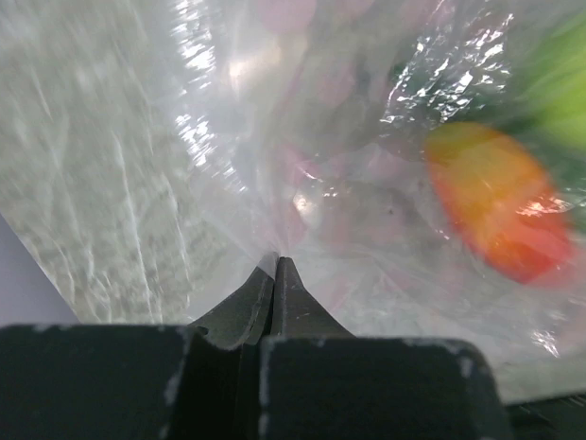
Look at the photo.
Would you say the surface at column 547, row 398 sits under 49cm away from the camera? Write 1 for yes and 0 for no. 1
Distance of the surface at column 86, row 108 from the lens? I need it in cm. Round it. 25cm
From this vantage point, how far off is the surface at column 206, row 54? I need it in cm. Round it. 23cm
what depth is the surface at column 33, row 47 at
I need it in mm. 243mm
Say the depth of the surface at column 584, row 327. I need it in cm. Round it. 27cm
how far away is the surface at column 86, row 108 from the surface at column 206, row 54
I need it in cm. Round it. 10cm
